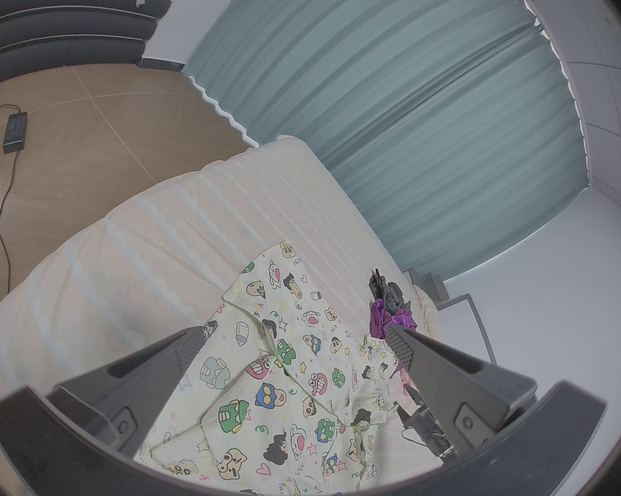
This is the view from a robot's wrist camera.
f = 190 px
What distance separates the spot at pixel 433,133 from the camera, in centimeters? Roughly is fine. 114 centimeters
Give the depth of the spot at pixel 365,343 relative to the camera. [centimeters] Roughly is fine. 57 centimeters
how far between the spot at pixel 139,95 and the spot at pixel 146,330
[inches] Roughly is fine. 56 inches
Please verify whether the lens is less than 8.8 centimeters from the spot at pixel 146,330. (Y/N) N
